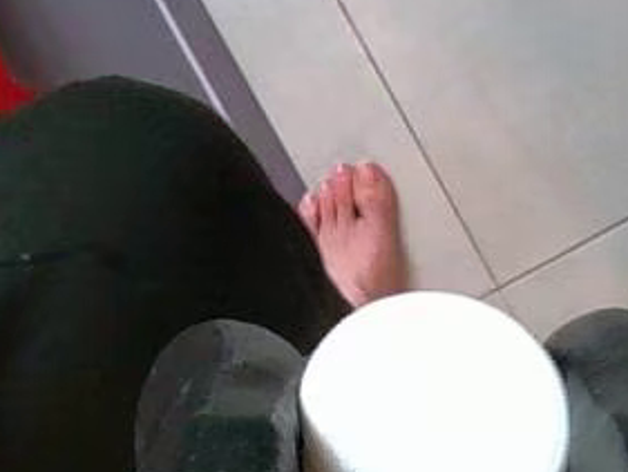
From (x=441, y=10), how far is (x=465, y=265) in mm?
184

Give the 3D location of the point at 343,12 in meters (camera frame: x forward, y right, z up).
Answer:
(0.684, 0.023, 0.163)

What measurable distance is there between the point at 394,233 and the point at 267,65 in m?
0.163

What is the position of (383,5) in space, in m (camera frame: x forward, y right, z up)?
(0.673, 0.052, 0.166)

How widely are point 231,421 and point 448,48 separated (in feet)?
2.008

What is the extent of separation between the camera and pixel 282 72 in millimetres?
703

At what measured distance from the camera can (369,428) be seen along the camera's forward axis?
0.274 feet

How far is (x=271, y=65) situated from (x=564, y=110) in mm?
223

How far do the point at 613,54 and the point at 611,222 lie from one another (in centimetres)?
11.5

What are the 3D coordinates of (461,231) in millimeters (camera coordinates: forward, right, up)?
(663, 110, 2)

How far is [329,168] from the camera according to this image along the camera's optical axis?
694 millimetres

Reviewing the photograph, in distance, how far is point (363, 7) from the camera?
0.678m

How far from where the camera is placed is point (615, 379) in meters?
0.080

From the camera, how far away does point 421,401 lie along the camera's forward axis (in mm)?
86

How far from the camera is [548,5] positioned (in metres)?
0.633

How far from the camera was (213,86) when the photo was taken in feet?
2.369

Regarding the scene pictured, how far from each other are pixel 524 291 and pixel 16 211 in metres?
0.500

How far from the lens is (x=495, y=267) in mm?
656
